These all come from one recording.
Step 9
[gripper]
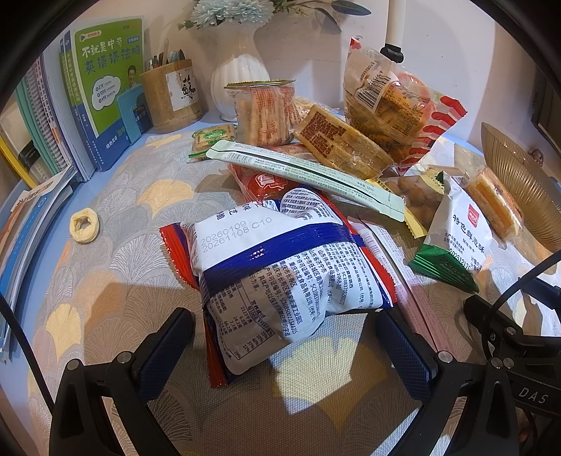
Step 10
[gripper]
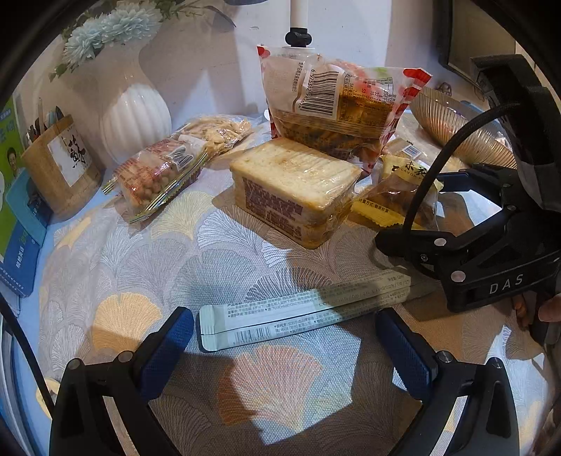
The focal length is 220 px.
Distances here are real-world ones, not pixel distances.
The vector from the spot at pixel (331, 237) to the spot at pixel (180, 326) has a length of 0.101 metres.
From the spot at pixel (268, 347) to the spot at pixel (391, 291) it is 0.073 metres.
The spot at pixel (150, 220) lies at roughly 0.147 metres from the camera.
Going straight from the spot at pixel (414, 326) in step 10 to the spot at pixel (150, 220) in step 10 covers 0.196 metres.
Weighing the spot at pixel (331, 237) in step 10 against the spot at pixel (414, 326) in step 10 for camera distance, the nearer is the spot at pixel (414, 326) in step 10.
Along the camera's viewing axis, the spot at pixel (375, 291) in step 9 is 0.088 metres out.
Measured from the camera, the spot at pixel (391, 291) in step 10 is 0.108 metres away.
